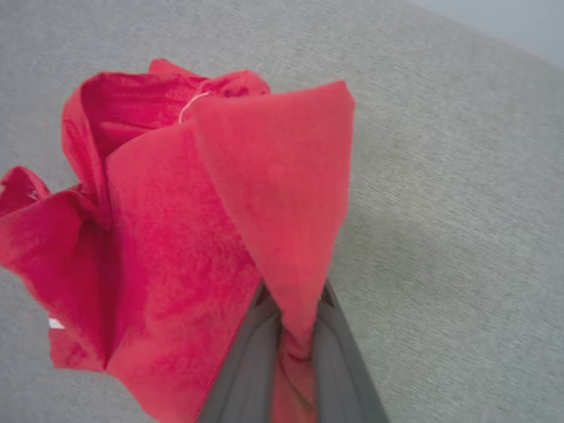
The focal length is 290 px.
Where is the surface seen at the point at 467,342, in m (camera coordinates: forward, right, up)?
(0.172, 0.118, -0.082)

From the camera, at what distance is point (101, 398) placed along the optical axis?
181mm

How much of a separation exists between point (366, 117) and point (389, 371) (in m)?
0.17

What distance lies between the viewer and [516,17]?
0.36 metres

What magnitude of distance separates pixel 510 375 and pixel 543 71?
24.3 cm

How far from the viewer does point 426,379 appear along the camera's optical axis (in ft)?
0.55

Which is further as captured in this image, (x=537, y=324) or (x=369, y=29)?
(x=369, y=29)

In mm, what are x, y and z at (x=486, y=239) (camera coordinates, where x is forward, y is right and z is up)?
(188, 138, -19)

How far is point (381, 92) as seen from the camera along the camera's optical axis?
0.22 m

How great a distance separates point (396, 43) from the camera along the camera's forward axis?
0.24 metres

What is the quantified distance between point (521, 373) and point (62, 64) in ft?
1.31

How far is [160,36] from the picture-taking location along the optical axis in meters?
0.24

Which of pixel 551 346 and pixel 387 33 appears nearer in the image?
pixel 551 346

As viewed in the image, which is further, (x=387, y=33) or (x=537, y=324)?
(x=387, y=33)

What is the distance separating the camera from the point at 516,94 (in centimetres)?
22.6

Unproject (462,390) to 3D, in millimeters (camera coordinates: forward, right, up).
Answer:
(165, 112, -111)

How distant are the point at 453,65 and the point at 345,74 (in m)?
0.09

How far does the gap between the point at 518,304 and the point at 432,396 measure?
82mm

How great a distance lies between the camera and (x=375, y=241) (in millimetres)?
189

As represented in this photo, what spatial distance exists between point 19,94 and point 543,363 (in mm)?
425

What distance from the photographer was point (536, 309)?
17.6 centimetres
